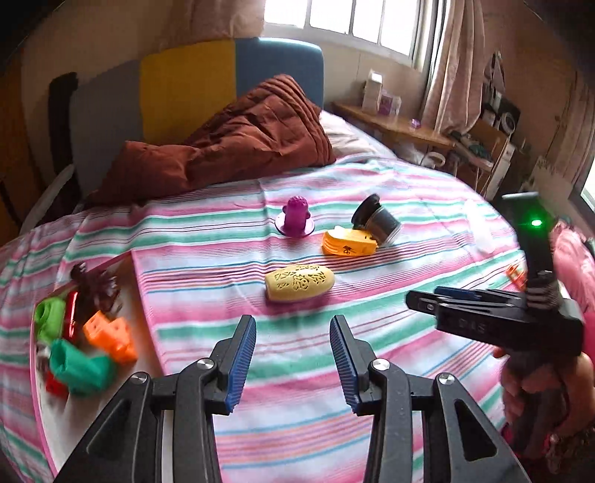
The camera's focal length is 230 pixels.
The camera depth at the surface at 248,442 is 13 cm.
Measured in 3D, the distance from the surface at 248,442 to the surface at 264,353 is 8 cm.
Along the camera's viewing axis, the surface at 264,353 is 19 cm out.
